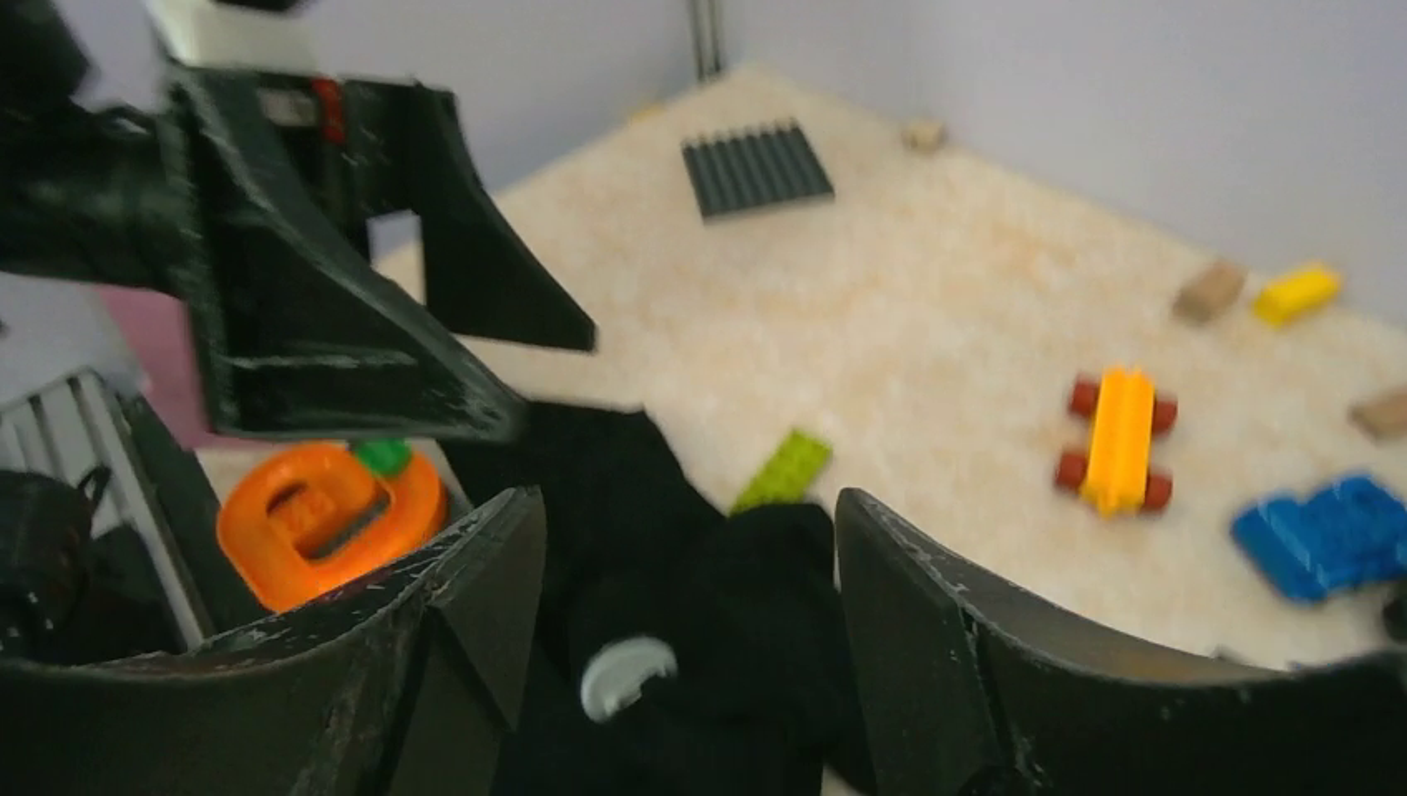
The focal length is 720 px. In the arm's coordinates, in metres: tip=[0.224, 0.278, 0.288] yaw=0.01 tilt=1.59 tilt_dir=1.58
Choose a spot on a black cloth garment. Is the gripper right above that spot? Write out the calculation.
Black cloth garment: pixel (686, 576)
Where the gripper would land: (734, 739)
Error right in the image ~ -0.020 m
Error up in the image ~ 0.073 m
Image right, in the arm's axes = (cos(yaw), sin(yaw)) = (cos(0.01), sin(0.01)) = (1.000, 0.010)
Image up, in the arm's axes = (-sin(yaw), cos(yaw)) = (-0.010, 1.000)
Move = error right * image right + error up * image up = -0.020 * (1.000, 0.010) + 0.073 * (-0.010, 1.000) = (-0.021, 0.073) m
Goal = tip + move = (0.224, 0.278) + (-0.021, 0.073) = (0.203, 0.351) m
Length of the move = sqrt((-0.021)**2 + 0.073**2) = 0.076 m
Lined up (within 0.02 m)? 0.076 >= 0.02, so no
